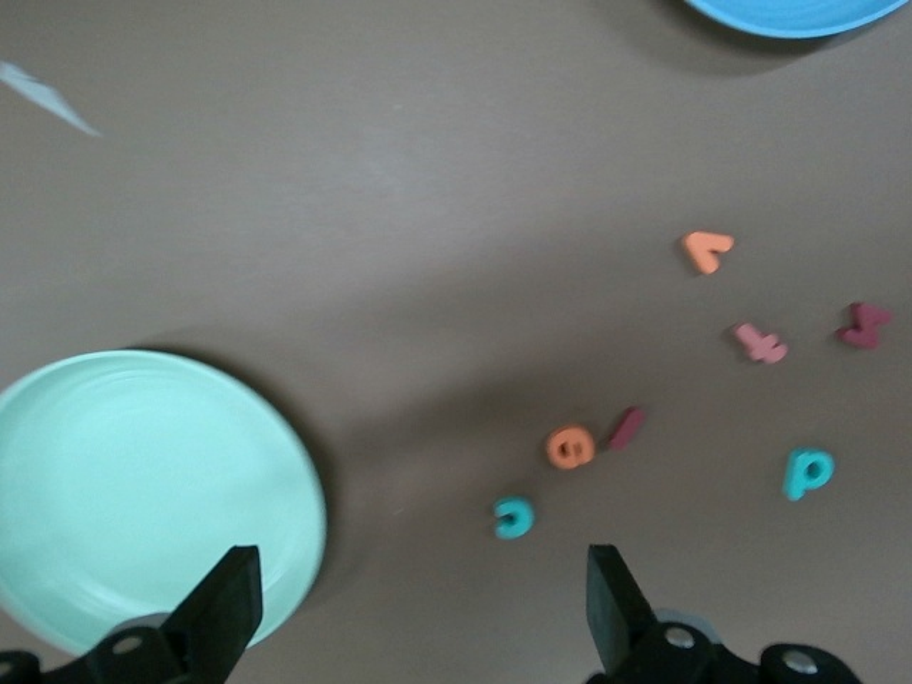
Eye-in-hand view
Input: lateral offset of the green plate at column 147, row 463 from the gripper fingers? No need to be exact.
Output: The side-to-side move that centers the gripper on the green plate at column 147, row 463 is 17 centimeters left.
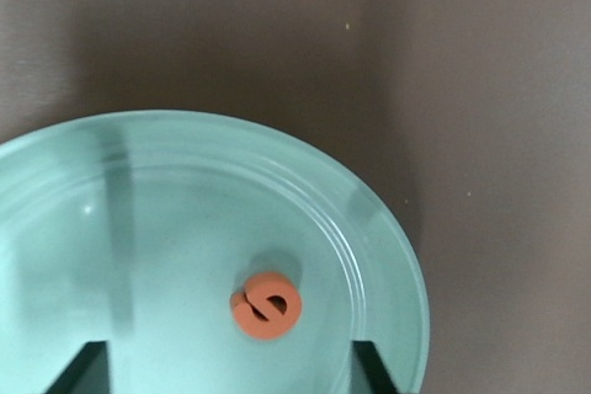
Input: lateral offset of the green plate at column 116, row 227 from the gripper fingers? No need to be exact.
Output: The side-to-side move that centers the gripper on the green plate at column 116, row 227 is 4 centimeters left.
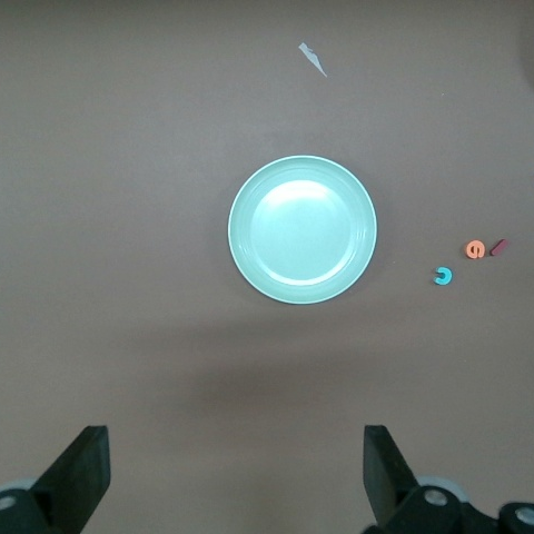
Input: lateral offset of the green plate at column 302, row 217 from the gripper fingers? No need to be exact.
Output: The side-to-side move that centers the gripper on the green plate at column 302, row 217 is 6 centimeters right.
